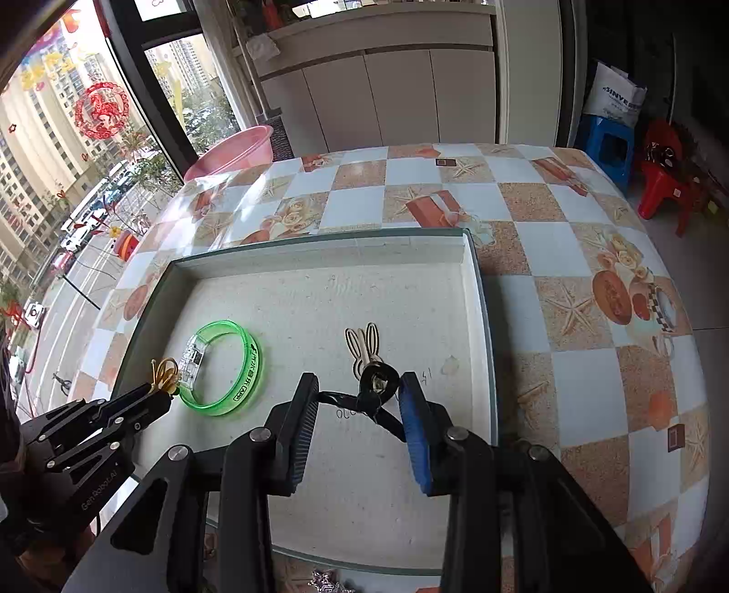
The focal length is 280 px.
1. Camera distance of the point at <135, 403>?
~140 millimetres.
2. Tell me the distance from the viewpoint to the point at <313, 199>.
~306 millimetres.
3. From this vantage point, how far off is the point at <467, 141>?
~1142 millimetres.
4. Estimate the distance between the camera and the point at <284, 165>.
~390 millimetres.
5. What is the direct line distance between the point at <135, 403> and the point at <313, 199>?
~274 millimetres.
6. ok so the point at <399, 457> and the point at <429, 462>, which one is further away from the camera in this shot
The point at <399, 457>.
